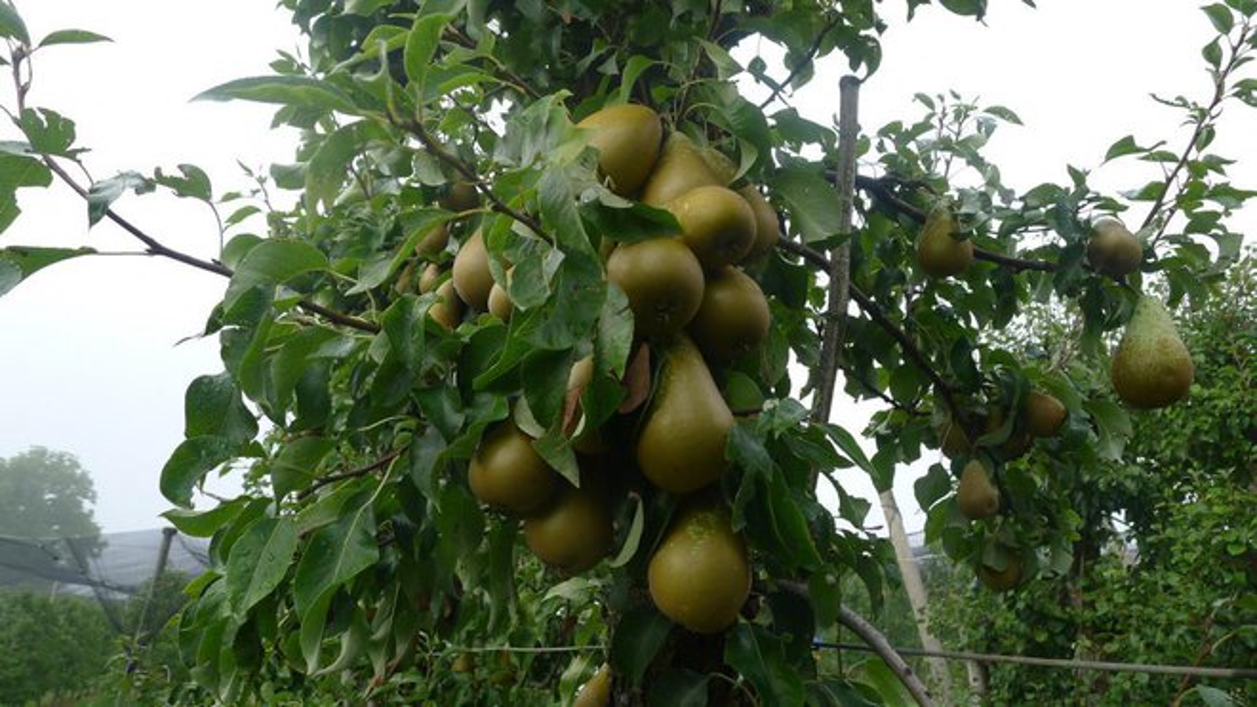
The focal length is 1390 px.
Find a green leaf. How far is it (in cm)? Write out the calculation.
Pixel: (282, 94)
Endpoints: (193, 98), (353, 101)
Span in pixels = √((353 − 193)² + (101 − 98)²) = 160 px
Actual span ≈ 9.1 cm
Depth = focal length × actual span / span in pixels = 1390 × 9.1 / 160 = 79.1 cm
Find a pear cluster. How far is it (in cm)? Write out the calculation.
Pixel: (667, 334)
Endpoints: (656, 117), (659, 608)
Span in pixels = √((659 − 656)² + (608 − 117)²) = 491 px
Actual span ≈ 30.4 cm
Depth = focal length × actual span / span in pixels = 1390 × 30.4 / 491 = 86.1 cm
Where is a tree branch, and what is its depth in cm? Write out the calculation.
Pixel: (838, 252)
Endpoints: (823, 420), (854, 77)
Span in pixels = √((854 − 823)² + (420 − 77)²) = 344 px
Actual span ≈ 28.0 cm
Depth = focal length × actual span / span in pixels = 1390 × 28.0 / 344 = 113.1 cm
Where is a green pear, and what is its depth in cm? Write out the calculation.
Pixel: (684, 424)
Endpoints: (680, 492), (688, 338)
Span in pixels = √((688 − 680)² + (492 − 338)²) = 154 px
Actual span ≈ 9.2 cm
Depth = focal length × actual span / span in pixels = 1390 × 9.2 / 154 = 83.0 cm
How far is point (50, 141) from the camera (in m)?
0.820
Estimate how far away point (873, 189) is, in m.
1.388
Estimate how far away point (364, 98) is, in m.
0.825
